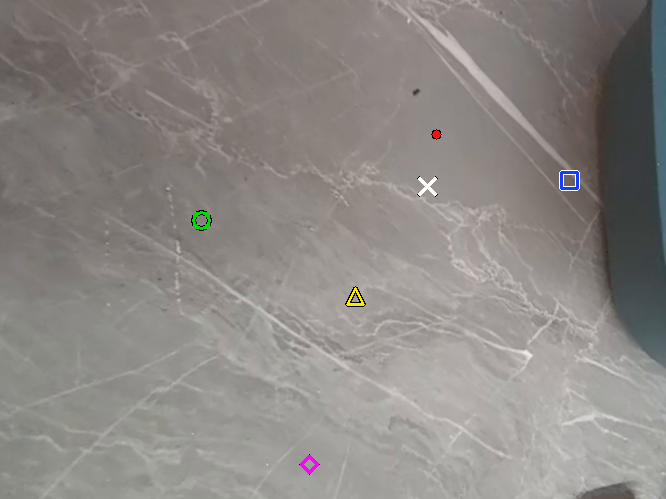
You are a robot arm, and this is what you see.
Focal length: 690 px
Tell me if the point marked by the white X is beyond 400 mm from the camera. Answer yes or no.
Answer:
No
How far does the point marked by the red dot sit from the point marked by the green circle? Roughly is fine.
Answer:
88 mm
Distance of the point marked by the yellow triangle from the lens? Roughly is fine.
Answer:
It's roughly 253 mm from the lens.
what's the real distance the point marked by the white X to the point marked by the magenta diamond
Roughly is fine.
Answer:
Straight line: 102 mm.
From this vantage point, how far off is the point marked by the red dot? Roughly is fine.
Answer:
It's roughly 266 mm from the lens.
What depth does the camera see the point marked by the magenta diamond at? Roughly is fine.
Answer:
Close to 241 mm.
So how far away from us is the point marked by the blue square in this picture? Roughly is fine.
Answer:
266 mm, roughly.
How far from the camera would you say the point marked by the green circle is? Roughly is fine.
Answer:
That's 254 mm.
